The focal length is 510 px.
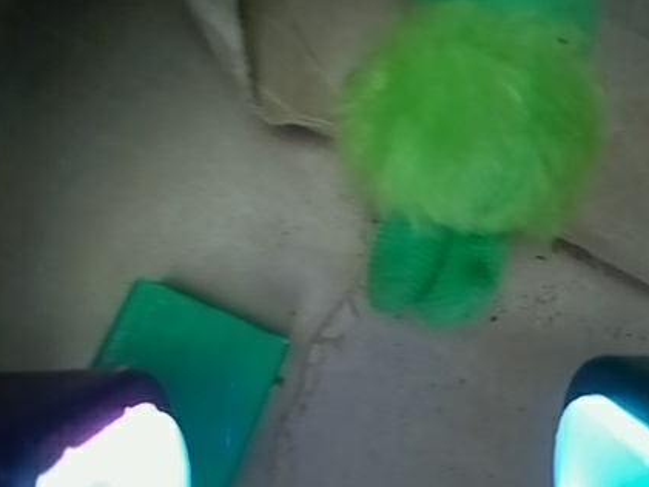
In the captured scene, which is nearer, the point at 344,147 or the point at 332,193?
the point at 344,147

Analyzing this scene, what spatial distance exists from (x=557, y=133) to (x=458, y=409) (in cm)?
6.2

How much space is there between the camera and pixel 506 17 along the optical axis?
7.9cm

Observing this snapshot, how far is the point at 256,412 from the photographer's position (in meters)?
0.09

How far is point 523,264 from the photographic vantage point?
112 mm

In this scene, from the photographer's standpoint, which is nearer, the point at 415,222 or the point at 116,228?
the point at 415,222

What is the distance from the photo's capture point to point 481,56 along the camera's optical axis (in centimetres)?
7.6

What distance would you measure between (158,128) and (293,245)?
0.04 m

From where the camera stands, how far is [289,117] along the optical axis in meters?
0.10

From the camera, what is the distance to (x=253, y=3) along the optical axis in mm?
104

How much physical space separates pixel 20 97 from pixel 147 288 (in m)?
0.05

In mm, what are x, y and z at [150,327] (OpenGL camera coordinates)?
(-30, -15, -89)

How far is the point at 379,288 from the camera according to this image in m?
0.09

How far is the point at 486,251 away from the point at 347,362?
0.131ft

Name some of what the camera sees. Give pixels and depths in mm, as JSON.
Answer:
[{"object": "green animal", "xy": [478, 142], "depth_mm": 75}, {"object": "flat dark-green block", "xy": [193, 364], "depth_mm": 90}]

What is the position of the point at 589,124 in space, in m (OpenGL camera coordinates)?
(0.043, 0.019, -0.078)

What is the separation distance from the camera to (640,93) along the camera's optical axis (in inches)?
4.47

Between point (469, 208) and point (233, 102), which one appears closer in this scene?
point (469, 208)
